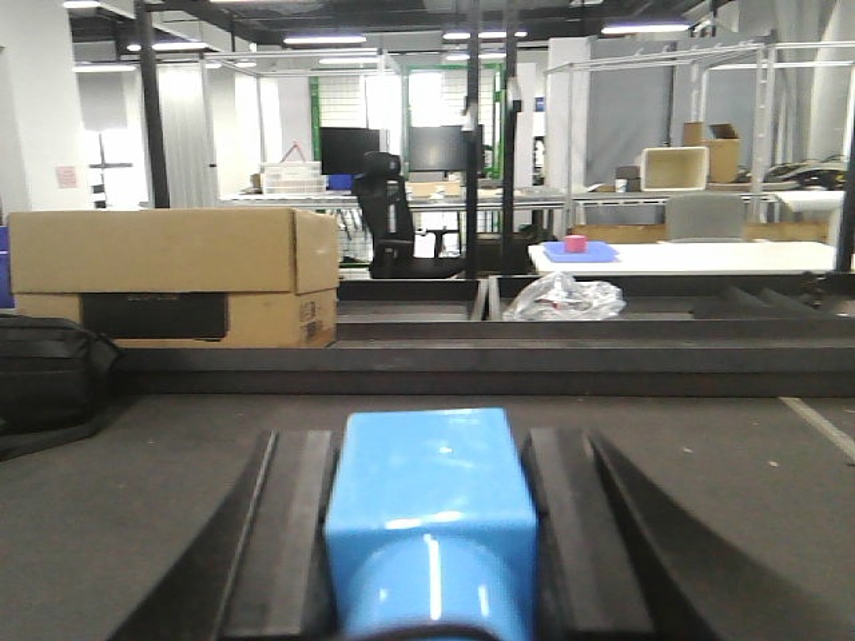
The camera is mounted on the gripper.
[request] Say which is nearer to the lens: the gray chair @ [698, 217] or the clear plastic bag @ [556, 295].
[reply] The clear plastic bag.
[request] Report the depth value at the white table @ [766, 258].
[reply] 203.6 cm.
